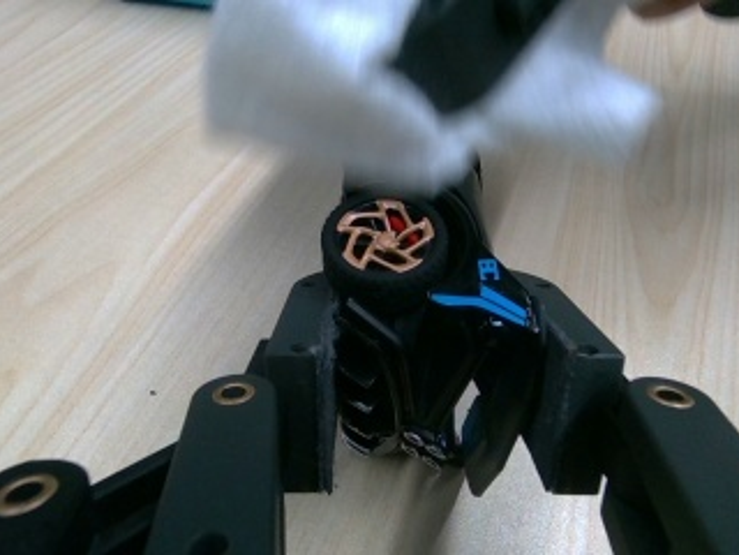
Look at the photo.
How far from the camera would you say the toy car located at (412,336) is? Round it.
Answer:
0.09m
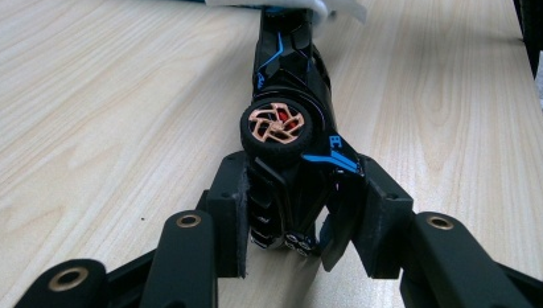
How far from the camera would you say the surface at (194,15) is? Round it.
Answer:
0.25m
